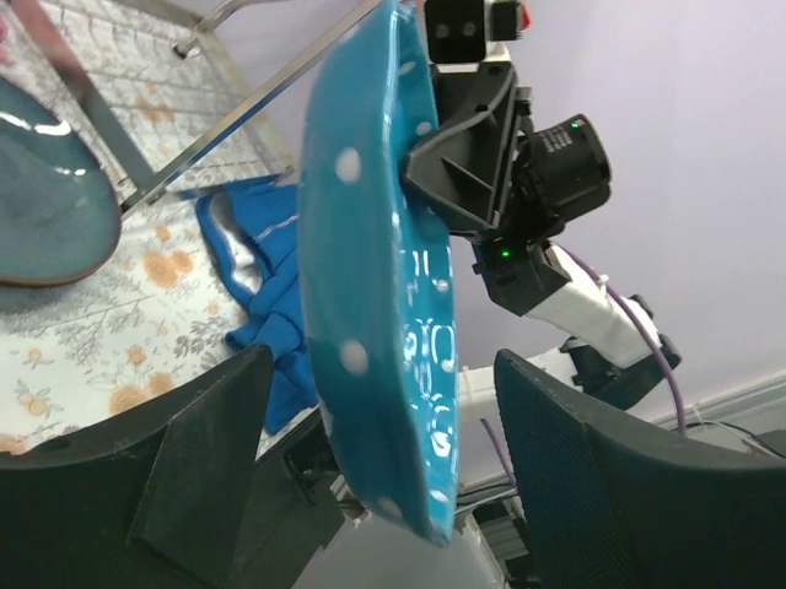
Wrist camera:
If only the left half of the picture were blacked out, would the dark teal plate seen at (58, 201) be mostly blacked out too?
yes

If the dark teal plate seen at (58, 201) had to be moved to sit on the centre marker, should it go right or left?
right

